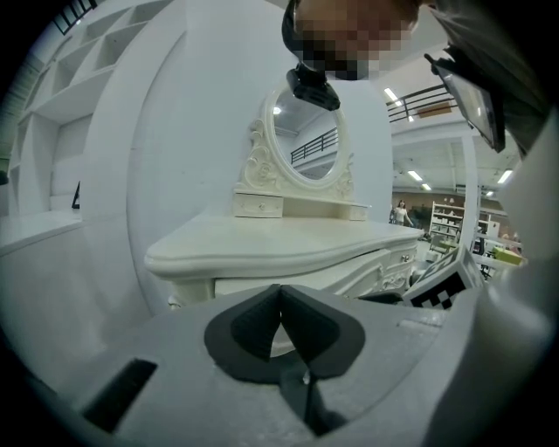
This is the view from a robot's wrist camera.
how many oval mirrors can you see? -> There is one oval mirror.
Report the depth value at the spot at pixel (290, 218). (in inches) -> around 19.6in
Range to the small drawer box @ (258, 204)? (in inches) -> around 16.9in
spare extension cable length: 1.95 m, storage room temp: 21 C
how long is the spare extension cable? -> 1.95 m
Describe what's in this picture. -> A wide-angle view past a dark gripper shows a cream vanity with an ornate oval mirror, white shelves on the left, and a person's blurred face at the top.
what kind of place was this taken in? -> It looks like a large indoor showroom or shop with white walls and shelving.
